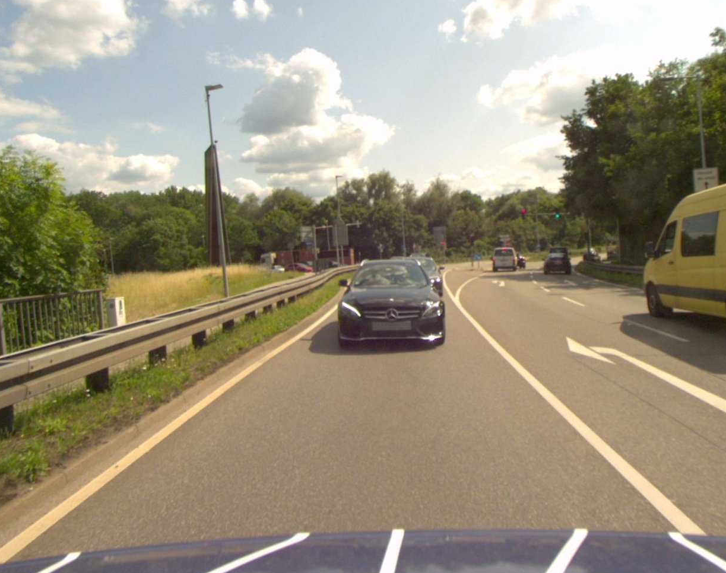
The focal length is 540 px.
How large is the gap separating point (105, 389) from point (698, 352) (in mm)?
8696

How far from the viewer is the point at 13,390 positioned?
4.14 m

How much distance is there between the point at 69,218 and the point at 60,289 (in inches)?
52.5

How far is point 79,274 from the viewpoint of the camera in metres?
9.93

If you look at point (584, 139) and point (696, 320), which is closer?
point (696, 320)

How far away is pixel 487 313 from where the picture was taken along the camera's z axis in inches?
589

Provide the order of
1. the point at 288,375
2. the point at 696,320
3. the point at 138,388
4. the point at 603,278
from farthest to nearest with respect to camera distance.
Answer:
the point at 603,278, the point at 696,320, the point at 288,375, the point at 138,388

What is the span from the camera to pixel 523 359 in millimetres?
8511

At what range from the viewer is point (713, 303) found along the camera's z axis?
349 inches

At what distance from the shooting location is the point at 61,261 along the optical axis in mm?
10004

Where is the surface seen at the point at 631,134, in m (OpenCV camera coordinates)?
(14.50, -8.09, 27.50)

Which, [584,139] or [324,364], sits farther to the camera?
[584,139]

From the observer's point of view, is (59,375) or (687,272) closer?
(59,375)

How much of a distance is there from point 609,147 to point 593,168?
1.54m

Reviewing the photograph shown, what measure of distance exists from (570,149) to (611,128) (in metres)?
8.51

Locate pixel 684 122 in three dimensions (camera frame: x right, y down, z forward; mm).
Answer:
(15922, -8047, 25063)

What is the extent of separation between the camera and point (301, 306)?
1448cm

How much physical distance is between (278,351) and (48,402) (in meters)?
5.17

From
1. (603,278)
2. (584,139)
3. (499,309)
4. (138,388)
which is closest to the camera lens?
(138,388)

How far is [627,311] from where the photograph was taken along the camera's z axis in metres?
14.5

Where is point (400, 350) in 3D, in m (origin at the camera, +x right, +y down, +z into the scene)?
(0.72, 1.07, 9.27)

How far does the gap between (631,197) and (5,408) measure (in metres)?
27.2

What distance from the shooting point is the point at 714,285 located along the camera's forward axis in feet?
28.8
